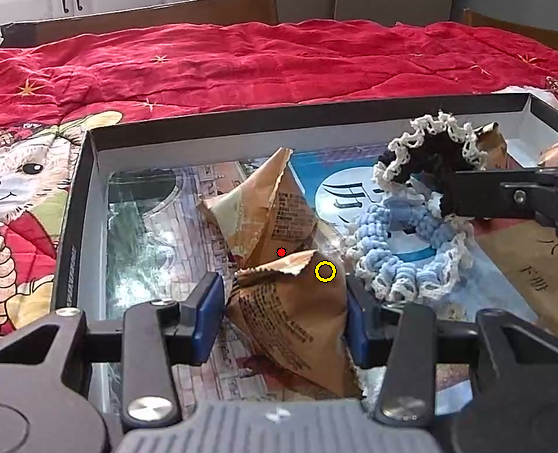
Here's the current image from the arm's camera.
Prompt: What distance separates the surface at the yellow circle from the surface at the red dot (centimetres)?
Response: 5.9 centimetres

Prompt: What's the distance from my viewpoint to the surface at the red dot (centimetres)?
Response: 18.0 centimetres

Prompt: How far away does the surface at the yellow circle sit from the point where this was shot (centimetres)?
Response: 12.3 centimetres

